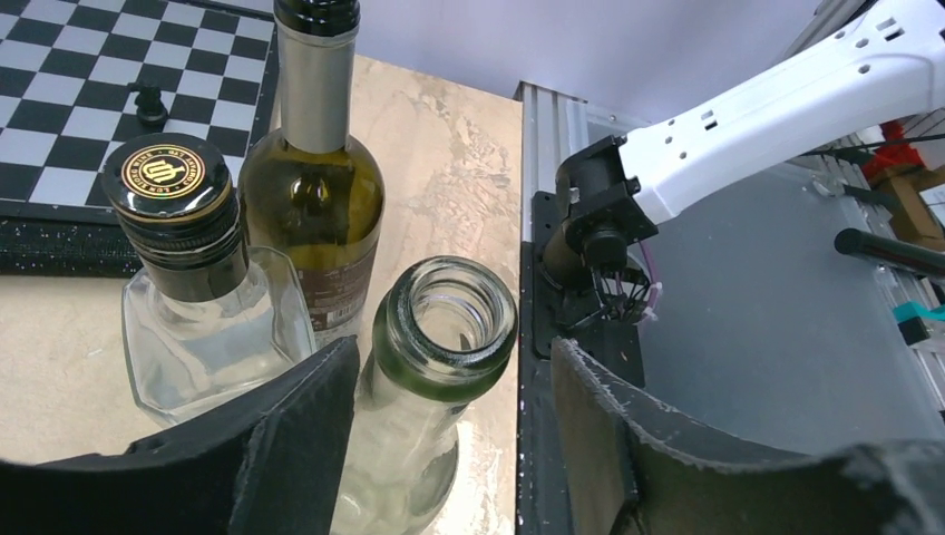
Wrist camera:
Counting only the direction the gripper points, the wine bottle @ [310, 188] is ahead of the jaw tips by 93 mm.
Compared with the fingertips, the wine bottle @ [310, 188] sits off to the side by 69 mm to the left.
